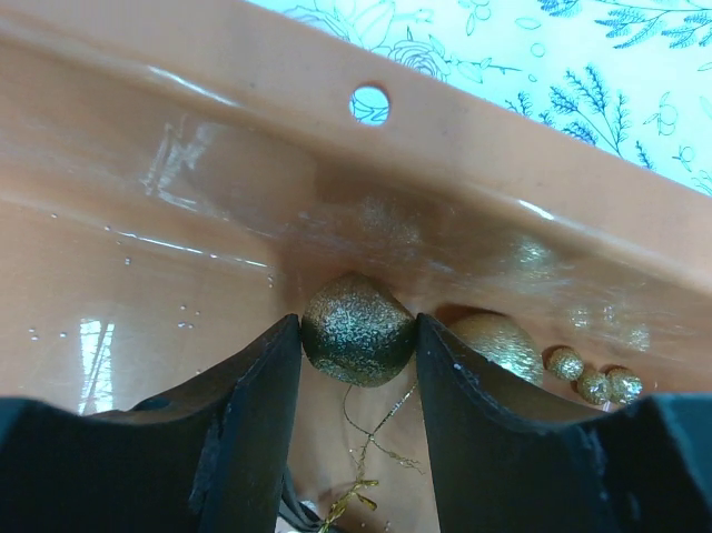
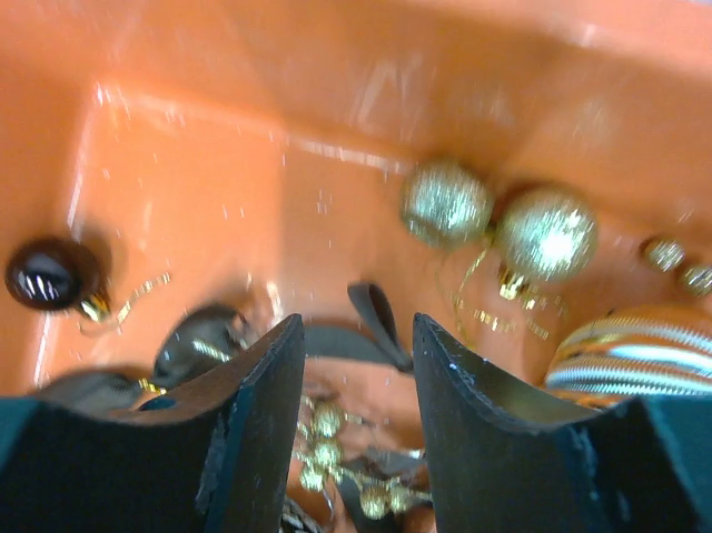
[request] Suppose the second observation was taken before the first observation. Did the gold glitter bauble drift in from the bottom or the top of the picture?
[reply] the top
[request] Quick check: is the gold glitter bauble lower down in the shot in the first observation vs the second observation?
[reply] yes
